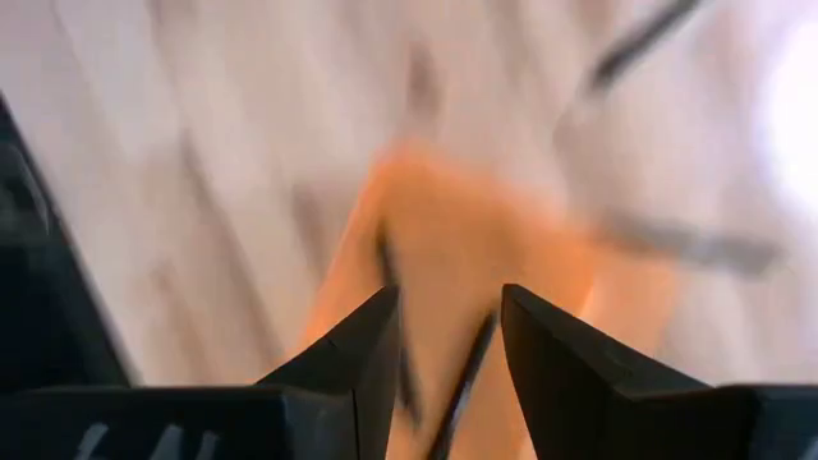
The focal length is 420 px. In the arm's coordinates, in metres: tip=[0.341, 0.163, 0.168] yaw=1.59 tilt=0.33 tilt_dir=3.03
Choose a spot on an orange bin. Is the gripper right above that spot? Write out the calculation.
Orange bin: pixel (473, 256)
Going straight down, the gripper lands at: (419, 247)
Offset right in the picture ~ 0.038 m
Offset up in the picture ~ -0.006 m
Picture right, in the arm's axes = (cos(yaw), sin(yaw)) = (cos(1.59), sin(1.59)) = (-0.019, 1.000)
Picture up, in the arm's axes = (-sin(yaw), cos(yaw)) = (-1.000, -0.019)
Move = offset right * picture right + offset up * picture up = 0.038 * (-0.019, 1.000) + (-0.006) * (-1.000, -0.019) = (0.005, 0.038) m
Target = tip + move = (0.341, 0.163) + (0.005, 0.038) = (0.346, 0.201) m
Length of the move = sqrt(0.005**2 + 0.038**2) = 0.038 m
Lined up (within 0.02 m)? 0.038 >= 0.02, so no
